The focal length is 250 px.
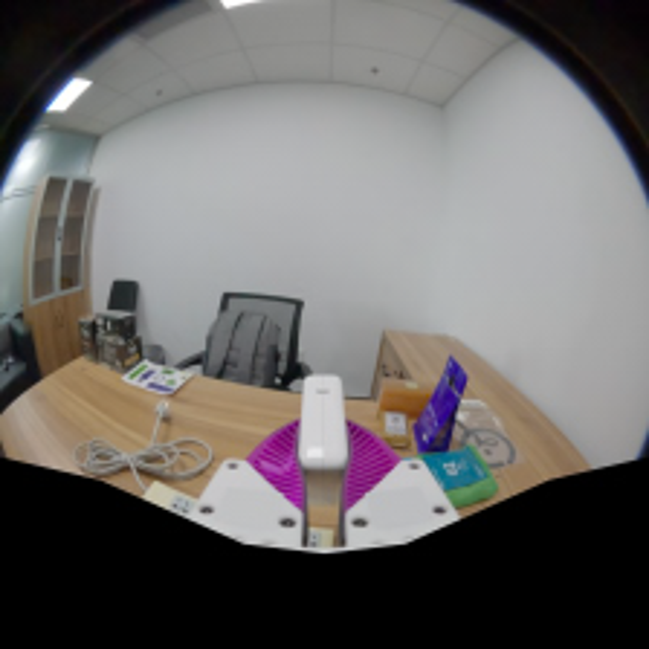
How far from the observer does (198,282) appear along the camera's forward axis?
1618mm

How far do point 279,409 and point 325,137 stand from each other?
5.480ft

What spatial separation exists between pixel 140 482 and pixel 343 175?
1.751m

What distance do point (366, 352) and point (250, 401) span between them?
1246mm

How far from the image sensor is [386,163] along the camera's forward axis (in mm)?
1421

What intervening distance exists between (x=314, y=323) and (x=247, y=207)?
2.959 ft

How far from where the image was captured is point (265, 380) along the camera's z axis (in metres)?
1.025

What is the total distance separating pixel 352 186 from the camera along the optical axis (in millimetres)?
1468

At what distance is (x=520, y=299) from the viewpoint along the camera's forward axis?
2.698 feet

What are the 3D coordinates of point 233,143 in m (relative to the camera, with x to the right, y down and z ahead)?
(-0.650, -1.277, 1.365)

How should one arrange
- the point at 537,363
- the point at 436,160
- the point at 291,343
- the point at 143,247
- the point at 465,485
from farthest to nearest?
the point at 143,247 > the point at 436,160 > the point at 291,343 > the point at 537,363 > the point at 465,485

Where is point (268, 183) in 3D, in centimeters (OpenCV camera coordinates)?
(-37.4, -91.8, 145.8)

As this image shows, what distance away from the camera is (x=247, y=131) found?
134.5 centimetres

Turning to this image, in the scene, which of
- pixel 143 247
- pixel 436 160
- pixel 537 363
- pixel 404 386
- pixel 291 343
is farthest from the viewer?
pixel 143 247

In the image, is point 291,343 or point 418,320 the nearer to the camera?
point 291,343

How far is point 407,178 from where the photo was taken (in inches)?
56.89

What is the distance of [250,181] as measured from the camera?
1.448 meters

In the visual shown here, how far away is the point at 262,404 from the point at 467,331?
3.742 feet

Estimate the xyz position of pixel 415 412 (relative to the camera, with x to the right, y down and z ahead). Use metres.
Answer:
(0.219, 0.215, 0.560)

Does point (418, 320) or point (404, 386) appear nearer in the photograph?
point (404, 386)

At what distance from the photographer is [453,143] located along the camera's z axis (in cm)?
125.5

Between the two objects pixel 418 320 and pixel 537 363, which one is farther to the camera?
pixel 418 320

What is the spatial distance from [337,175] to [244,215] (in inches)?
26.10
